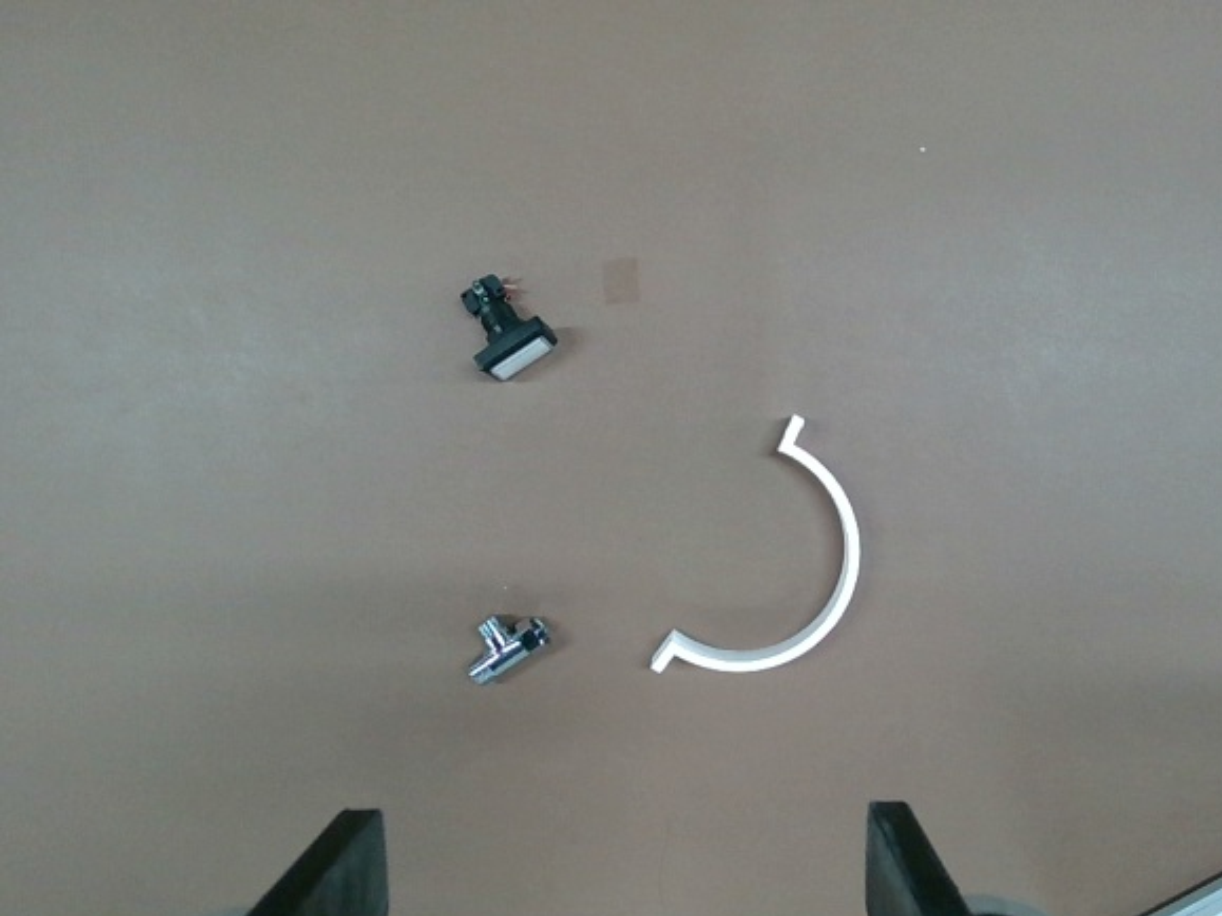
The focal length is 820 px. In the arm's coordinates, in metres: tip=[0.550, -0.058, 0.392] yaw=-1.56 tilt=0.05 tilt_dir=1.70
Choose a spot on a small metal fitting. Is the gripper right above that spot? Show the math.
Small metal fitting: at (509, 644)
Where the gripper would land: (698, 551)
Offset right in the image ~ -0.128 m
Offset up in the image ~ -0.060 m
Image right, in the arm's axes = (cos(yaw), sin(yaw)) = (cos(-1.56), sin(-1.56)) = (0.011, -1.000)
Image up, in the arm's axes = (-sin(yaw), cos(yaw)) = (1.000, 0.011)
Move = offset right * image right + offset up * image up = -0.128 * (0.011, -1.000) + (-0.060) * (1.000, 0.011) = (-0.061, 0.127) m
Goal = tip + move = (0.550, -0.058) + (-0.061, 0.127) = (0.489, 0.069) m
Distance to move = sqrt((-0.061)**2 + 0.127**2) = 0.141 m
Lined up (within 0.02 m)? 0.141 >= 0.02, so no
